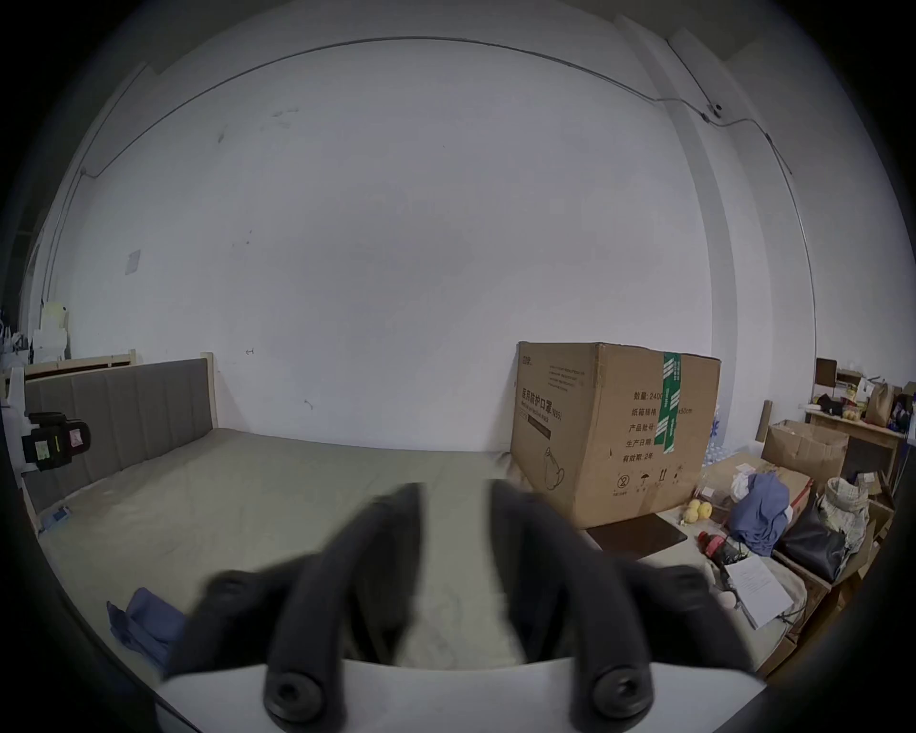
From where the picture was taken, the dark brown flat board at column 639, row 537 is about 51.9 centimeters away.
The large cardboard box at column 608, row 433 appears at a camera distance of 57.7 centimeters.
